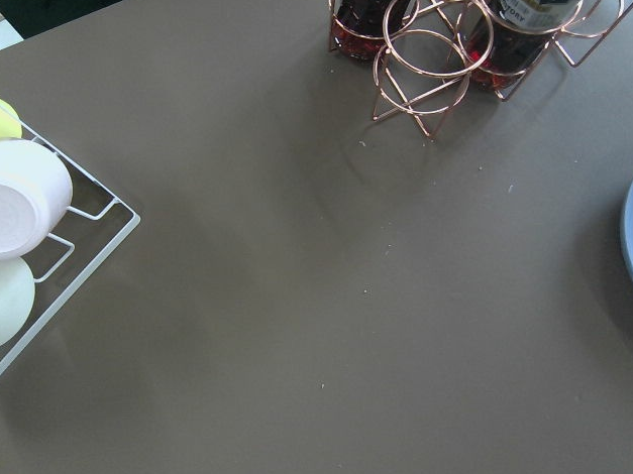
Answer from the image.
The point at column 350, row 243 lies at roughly 43.8 cm from the camera.
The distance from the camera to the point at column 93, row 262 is 41.6 cm.
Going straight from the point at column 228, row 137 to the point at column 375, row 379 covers 26.6 cm.
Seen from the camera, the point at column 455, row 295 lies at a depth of 42.8 cm.
